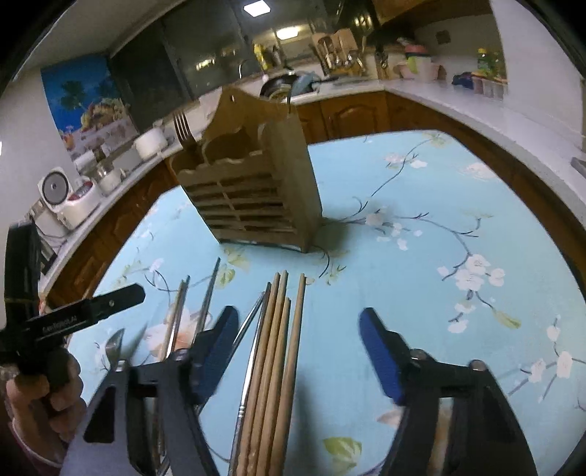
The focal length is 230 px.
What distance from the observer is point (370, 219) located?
0.236m

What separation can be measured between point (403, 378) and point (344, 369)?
0.086m

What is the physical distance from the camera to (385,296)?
0.168 m

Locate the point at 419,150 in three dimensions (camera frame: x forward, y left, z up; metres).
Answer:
(0.319, -0.209, 0.173)

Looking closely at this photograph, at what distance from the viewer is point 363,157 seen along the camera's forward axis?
34.3cm

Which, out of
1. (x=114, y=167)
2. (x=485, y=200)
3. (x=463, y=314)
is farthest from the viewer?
(x=114, y=167)

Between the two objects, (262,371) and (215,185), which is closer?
(262,371)

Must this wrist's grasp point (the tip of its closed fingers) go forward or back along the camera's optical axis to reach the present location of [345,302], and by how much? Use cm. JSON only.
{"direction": "forward", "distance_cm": 4.7}

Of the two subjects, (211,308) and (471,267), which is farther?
(211,308)

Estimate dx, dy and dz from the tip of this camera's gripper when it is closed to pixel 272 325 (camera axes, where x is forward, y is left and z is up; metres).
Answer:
(0.050, 0.022, -0.025)

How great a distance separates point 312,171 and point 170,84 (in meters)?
2.049

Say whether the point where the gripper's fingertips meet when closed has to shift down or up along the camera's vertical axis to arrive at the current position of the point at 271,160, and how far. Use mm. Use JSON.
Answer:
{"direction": "up", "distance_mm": 107}

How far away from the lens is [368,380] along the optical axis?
0.416ft

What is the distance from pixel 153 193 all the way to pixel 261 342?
1402 mm

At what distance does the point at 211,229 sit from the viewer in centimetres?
27.6

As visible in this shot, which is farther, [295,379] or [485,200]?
[485,200]

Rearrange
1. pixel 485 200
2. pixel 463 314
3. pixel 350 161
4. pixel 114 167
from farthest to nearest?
pixel 114 167 > pixel 350 161 > pixel 485 200 > pixel 463 314

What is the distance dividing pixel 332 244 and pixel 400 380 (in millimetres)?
173

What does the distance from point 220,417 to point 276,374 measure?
0.060 meters

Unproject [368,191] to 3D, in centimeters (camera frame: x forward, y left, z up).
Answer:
(27.2, -9.2, 7.6)

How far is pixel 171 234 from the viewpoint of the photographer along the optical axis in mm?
361

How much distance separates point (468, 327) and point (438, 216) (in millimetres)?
127

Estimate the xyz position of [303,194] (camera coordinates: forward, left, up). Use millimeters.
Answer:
(212, -6, 54)

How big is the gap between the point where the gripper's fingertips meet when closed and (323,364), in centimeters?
5.0

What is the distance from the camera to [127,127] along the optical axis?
1.365 metres

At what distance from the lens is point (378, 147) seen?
1.179 feet

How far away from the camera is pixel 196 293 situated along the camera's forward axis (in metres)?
0.235
